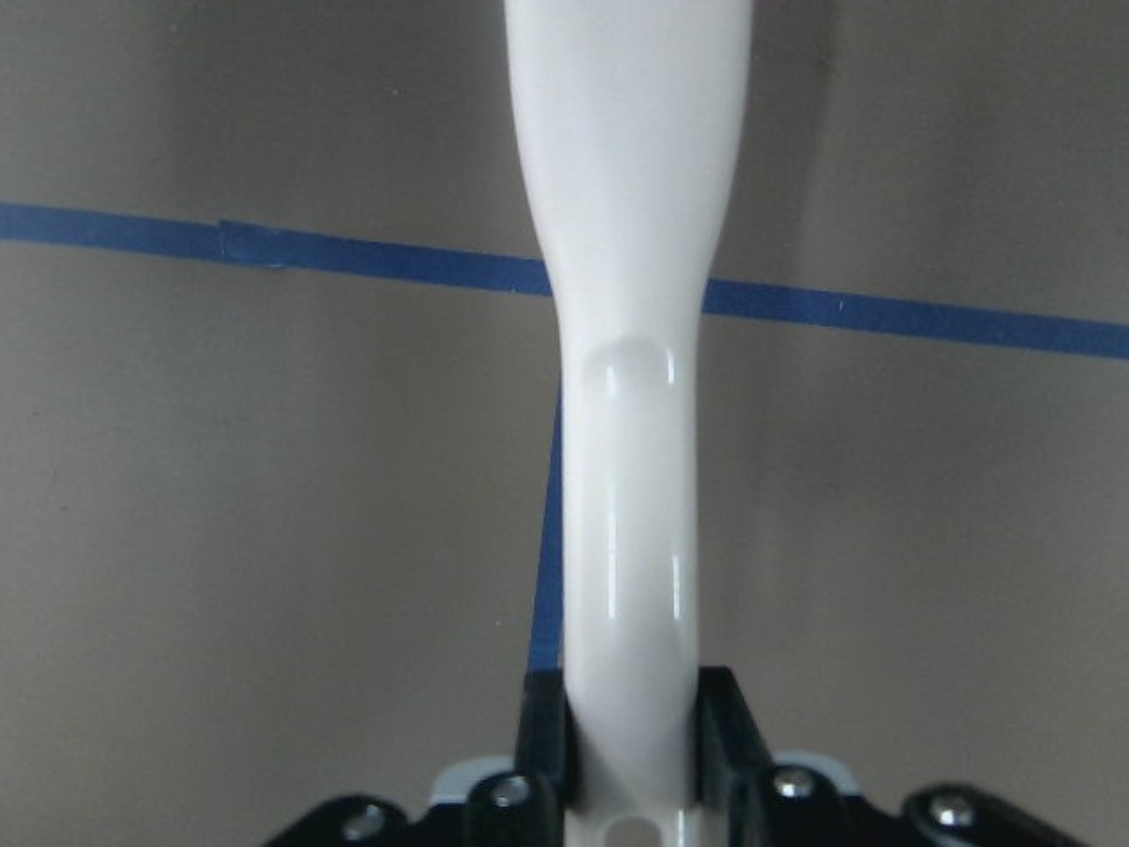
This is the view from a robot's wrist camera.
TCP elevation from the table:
9.4 cm
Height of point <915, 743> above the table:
0.0 cm
